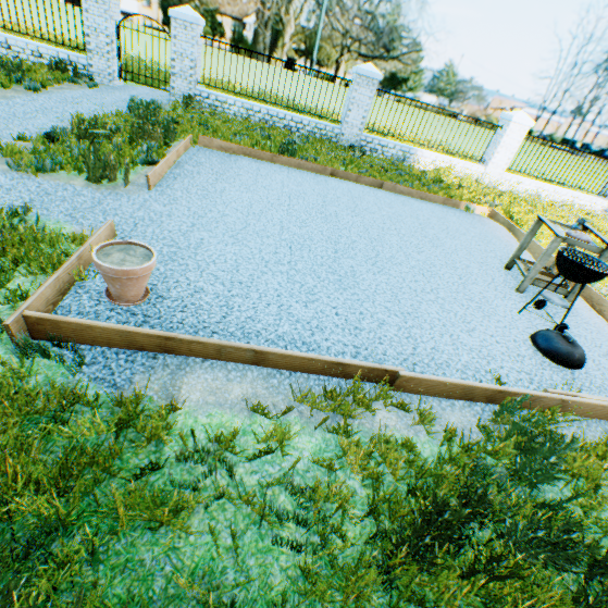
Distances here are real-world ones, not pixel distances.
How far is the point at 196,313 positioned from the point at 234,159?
546cm

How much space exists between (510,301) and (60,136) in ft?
26.6

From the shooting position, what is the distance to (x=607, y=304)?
19.0 feet

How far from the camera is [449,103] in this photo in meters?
57.4

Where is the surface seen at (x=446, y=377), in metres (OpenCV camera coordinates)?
(1.32, 0.68, 3.20)

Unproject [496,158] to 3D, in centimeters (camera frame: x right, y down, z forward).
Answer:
(699, -528, 1269)

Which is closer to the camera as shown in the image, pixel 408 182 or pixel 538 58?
pixel 408 182

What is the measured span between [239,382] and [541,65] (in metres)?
68.8

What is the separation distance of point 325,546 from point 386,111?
34545mm

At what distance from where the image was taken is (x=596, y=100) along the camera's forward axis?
50074mm

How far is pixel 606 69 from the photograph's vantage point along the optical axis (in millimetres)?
48089

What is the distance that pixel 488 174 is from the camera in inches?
503

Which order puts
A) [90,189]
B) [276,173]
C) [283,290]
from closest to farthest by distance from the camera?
[283,290] → [90,189] → [276,173]

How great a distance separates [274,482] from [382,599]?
2.90 ft

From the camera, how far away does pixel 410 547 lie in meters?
2.00

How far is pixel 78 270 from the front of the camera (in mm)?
3327

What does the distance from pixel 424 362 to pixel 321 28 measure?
66723 mm

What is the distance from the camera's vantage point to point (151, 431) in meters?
2.28

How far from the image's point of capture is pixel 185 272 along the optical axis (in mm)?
3771

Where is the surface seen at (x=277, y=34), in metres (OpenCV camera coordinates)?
(-4.06, -42.13, 55.04)

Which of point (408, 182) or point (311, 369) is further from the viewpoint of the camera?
point (408, 182)

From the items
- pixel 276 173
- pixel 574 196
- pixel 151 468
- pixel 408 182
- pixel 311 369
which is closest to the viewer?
pixel 151 468

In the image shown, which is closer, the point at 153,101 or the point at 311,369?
the point at 311,369
